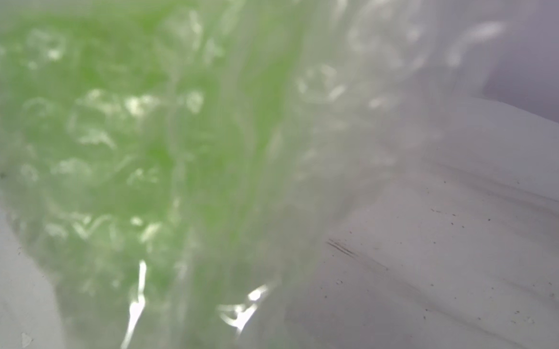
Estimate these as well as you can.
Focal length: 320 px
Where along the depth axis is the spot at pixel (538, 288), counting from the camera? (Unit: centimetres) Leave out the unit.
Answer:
25.6
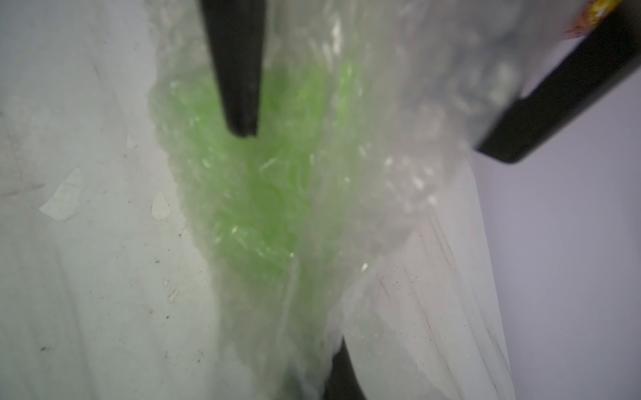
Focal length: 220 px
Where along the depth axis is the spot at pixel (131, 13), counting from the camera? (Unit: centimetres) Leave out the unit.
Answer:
17.2
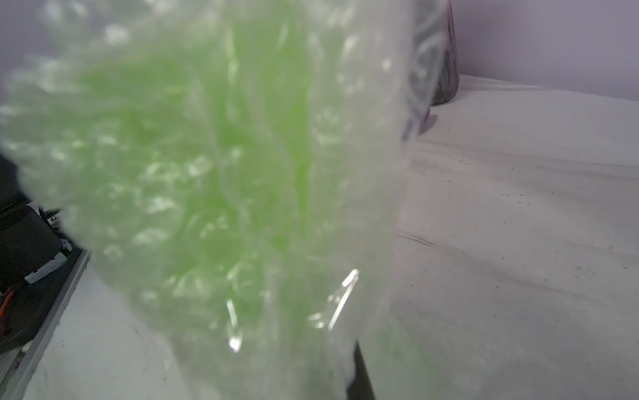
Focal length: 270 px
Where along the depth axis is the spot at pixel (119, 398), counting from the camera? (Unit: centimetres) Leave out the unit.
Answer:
19.0
